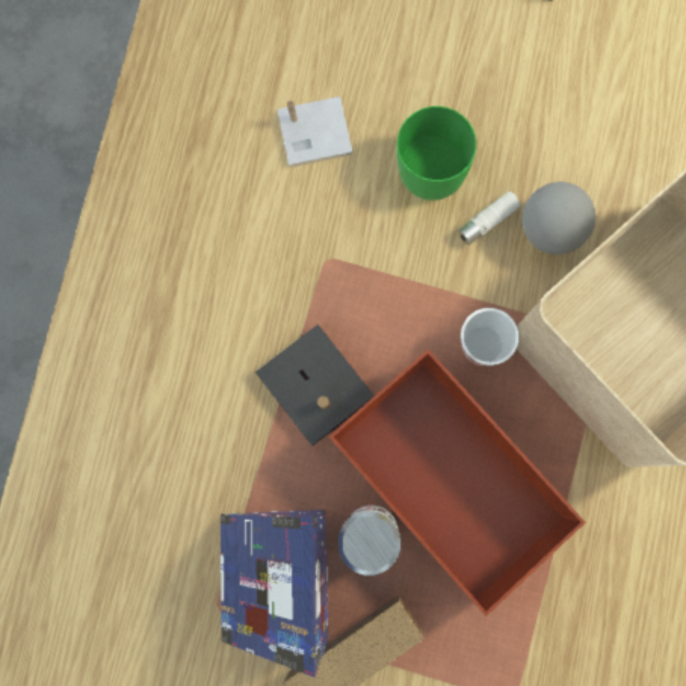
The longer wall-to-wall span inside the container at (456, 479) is 21 cm.
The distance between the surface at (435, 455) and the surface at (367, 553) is 17 cm.
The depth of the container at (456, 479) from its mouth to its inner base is 7 cm.
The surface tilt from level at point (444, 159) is 0°.
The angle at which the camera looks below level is 79°.
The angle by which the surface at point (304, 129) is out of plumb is 89°.
